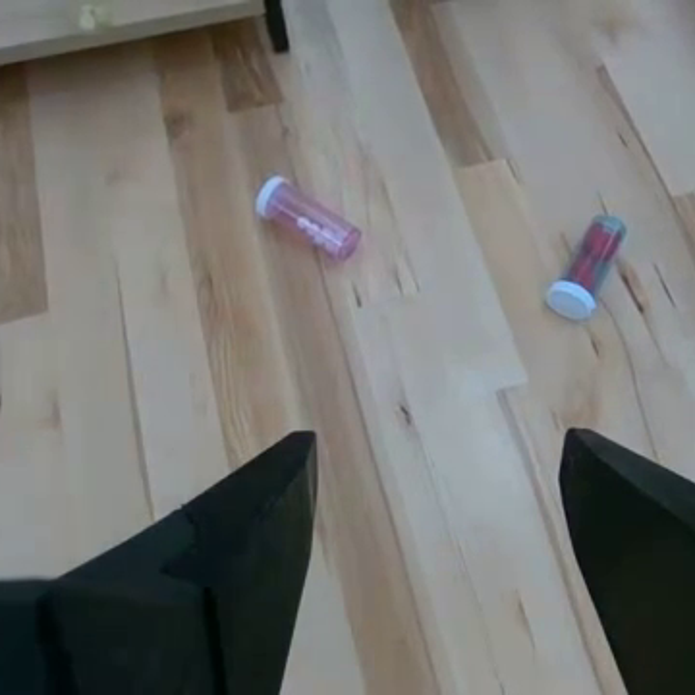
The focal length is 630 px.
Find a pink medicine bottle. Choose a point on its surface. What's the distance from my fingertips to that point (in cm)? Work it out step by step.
Where the fingertips would meet: at (444, 457), depth ≈ 10.9 cm
Pink medicine bottle: at (574, 290), depth ≈ 35.2 cm
Ahead = object depth − fingertip depth = 35.2 − 10.9 = 24.3 cm
Right of the fingertips ≈ 9.7 cm
Down from the fingertips ≈ -5.2 cm
Straight-line distance = √(ahead² + right² + down²) = √(24.3² + 9.7² + (-5.2)²) = 26.7 cm
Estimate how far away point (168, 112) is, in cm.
42.2
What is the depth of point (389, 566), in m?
0.324
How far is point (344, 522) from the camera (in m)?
0.331
